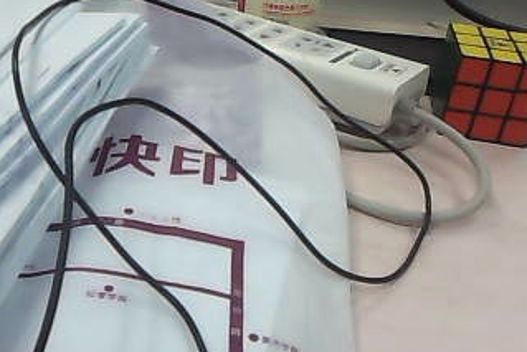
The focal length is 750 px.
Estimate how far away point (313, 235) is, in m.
0.357
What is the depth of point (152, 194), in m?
0.352
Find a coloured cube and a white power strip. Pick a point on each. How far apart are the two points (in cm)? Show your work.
Coloured cube: at (493, 75), depth ≈ 47.1 cm
White power strip: at (365, 80), depth ≈ 45.8 cm
Offset across the image ≈ 8.2 cm
Depth offset = 47.1 - 45.8 = 1.3 cm
Total distance = √(offset across the image² + depth offset²) = √(8.2² + 1.3²) = 8.3 cm
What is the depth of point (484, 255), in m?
0.389
